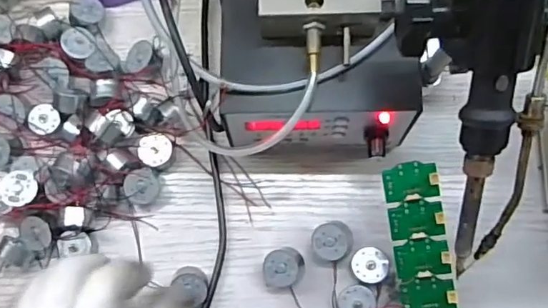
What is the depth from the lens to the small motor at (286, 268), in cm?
33.6
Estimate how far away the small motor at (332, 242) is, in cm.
33.8
